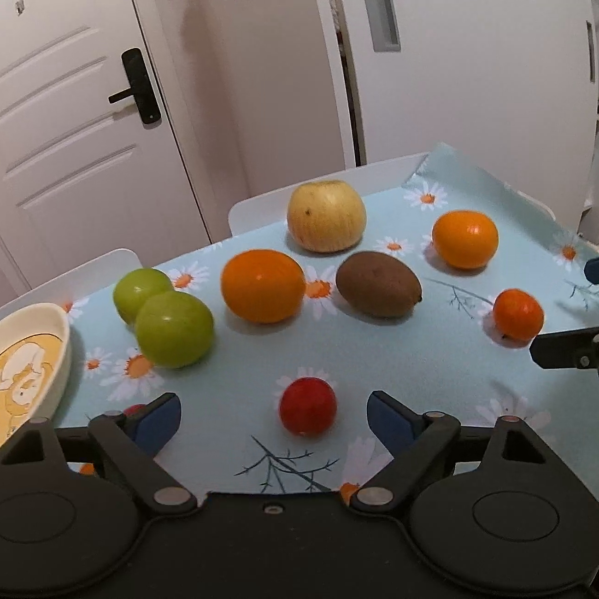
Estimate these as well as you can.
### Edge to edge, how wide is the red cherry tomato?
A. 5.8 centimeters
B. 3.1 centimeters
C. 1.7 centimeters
B

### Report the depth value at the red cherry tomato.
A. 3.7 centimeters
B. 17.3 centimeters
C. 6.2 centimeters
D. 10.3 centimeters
B

